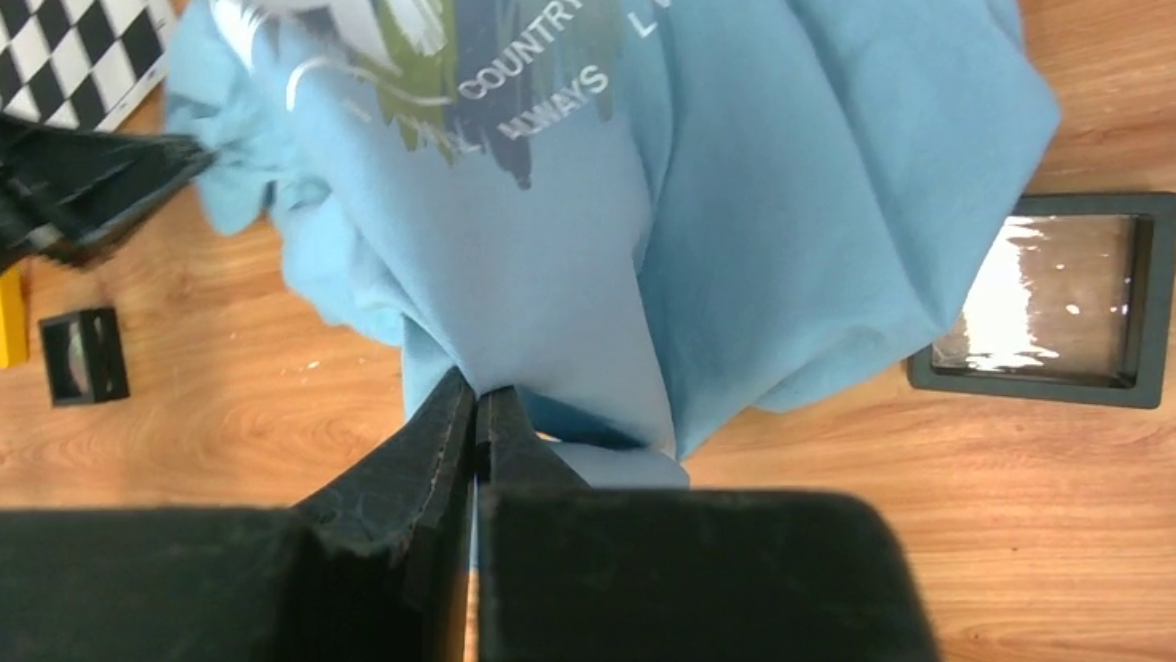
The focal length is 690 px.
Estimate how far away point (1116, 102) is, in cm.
22.6
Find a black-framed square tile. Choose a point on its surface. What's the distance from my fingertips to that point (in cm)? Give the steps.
Where the fingertips would meet: pixel (478, 386), depth ≈ 14.9 cm
Black-framed square tile: pixel (1063, 299), depth ≈ 23.1 cm
Ahead = object depth − fingertip depth = 23.1 − 14.9 = 8.2 cm
Right of the fingertips ≈ 19.7 cm
Down from the fingertips ≈ -1.9 cm
Straight-line distance = √(ahead² + right² + down²) = √(8.2² + 19.7² + (-1.9)²) = 21.4 cm
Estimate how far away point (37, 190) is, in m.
0.332
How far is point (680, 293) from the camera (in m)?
0.266
